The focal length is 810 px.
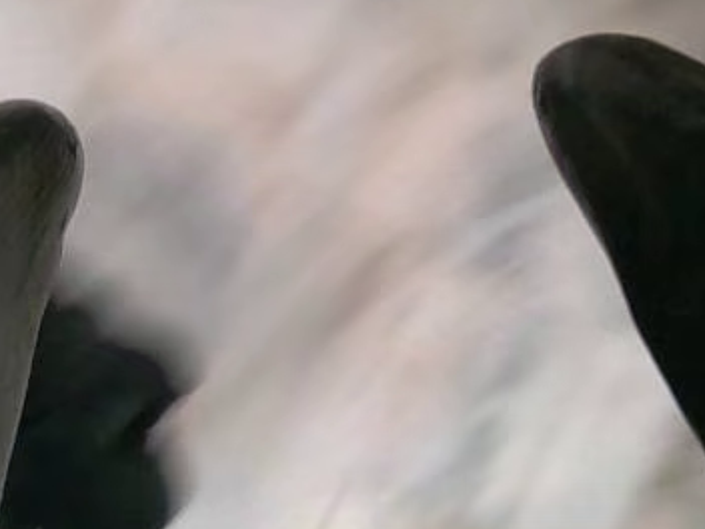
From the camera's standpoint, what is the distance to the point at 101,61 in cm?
90.7

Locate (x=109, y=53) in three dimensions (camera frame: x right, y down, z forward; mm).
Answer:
(-288, -249, 911)

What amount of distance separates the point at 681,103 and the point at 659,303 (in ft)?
0.07

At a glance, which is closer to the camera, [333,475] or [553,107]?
[553,107]

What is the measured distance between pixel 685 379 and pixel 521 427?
0.90 metres

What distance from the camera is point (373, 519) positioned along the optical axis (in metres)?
0.91

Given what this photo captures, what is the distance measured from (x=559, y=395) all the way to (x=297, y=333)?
0.993 feet

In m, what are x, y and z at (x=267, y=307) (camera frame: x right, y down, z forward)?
(-0.097, 0.048, 0.917)

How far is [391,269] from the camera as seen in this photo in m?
0.95

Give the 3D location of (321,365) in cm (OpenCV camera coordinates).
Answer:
(-3.7, 11.2, 92.0)

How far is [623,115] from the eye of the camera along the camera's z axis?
8.9cm

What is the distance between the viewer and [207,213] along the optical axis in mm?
917

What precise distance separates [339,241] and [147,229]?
0.22m

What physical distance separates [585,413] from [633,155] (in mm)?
922

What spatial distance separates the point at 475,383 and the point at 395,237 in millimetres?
185

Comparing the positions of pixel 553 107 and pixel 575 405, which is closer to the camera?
pixel 553 107

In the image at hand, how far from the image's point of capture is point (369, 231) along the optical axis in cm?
95.0

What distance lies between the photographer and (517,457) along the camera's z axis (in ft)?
3.09

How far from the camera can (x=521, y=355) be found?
0.96 meters

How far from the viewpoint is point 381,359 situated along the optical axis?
0.93 metres
